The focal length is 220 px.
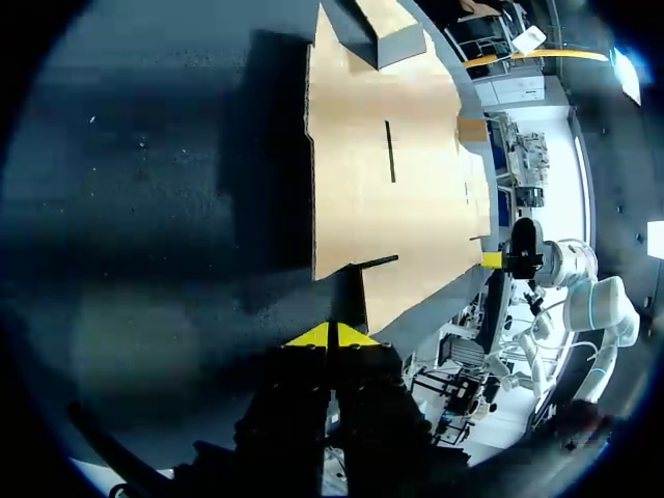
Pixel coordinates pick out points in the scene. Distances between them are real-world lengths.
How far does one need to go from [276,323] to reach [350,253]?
1.73 inches

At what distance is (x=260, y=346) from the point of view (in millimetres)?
80

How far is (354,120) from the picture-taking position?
0.351ft

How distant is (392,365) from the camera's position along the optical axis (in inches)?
2.82

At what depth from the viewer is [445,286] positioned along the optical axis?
21.3cm

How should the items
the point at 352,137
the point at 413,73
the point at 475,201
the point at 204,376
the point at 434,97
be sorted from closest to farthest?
the point at 204,376
the point at 352,137
the point at 413,73
the point at 434,97
the point at 475,201

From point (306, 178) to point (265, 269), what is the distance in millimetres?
42

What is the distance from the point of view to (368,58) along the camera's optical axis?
0.388 feet

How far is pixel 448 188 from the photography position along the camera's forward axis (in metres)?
0.205

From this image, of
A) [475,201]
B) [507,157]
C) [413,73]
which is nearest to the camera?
[413,73]

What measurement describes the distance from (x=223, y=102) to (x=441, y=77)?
1.066 feet

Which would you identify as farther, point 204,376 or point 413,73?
point 413,73

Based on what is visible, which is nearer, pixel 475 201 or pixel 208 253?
pixel 208 253

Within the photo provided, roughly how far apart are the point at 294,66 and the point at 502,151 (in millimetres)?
4680

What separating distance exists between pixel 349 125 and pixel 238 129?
0.194 feet

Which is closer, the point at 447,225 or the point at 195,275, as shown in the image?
the point at 195,275

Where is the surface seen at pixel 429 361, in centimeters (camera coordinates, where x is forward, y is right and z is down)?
(153.3, 80.3, 99.6)

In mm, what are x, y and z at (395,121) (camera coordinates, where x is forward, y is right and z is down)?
(136, 45, -88)

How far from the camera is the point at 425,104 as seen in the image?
0.576 feet

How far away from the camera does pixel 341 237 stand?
89mm

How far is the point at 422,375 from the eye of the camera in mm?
1750

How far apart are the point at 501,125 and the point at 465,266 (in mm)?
4723

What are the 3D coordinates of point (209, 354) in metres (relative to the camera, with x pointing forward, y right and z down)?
(0.065, -0.047, 0.042)
